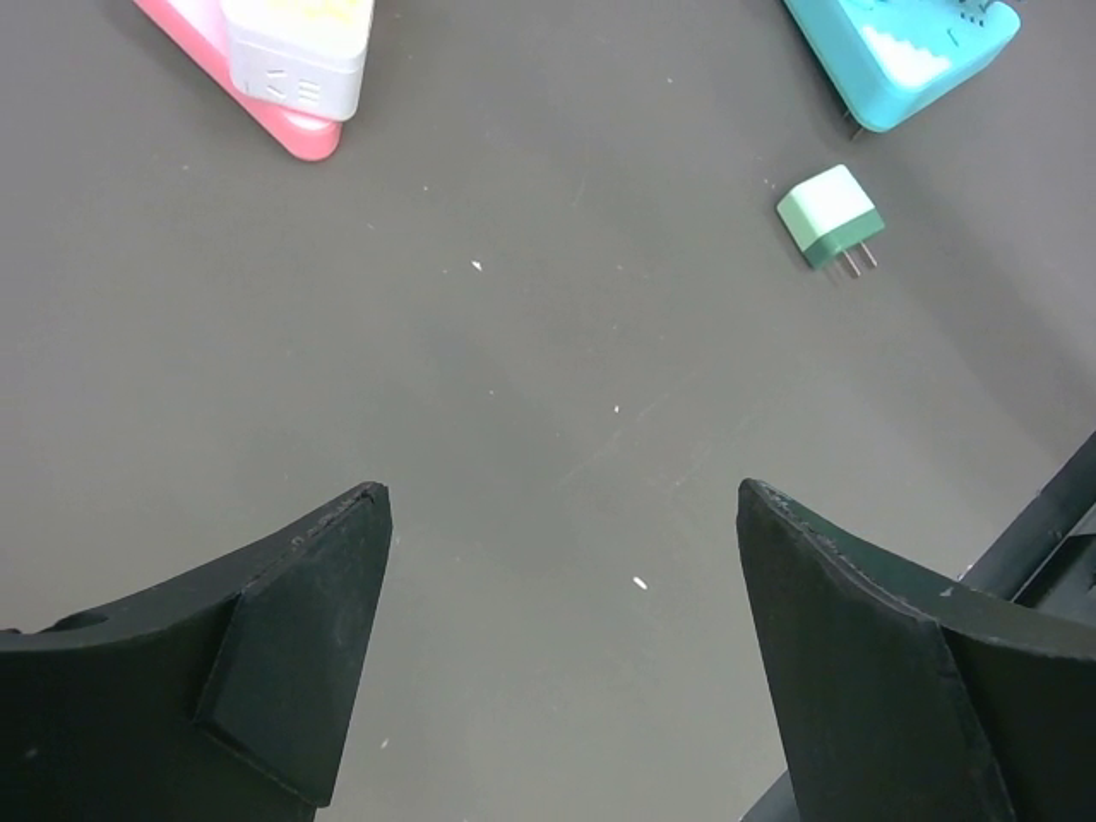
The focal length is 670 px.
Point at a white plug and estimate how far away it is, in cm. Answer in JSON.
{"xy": [295, 50], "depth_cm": 27.9}
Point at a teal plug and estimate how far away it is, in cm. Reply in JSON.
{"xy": [827, 213], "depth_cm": 36.7}
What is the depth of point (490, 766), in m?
0.31
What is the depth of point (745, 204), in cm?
39.1
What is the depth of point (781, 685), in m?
0.12
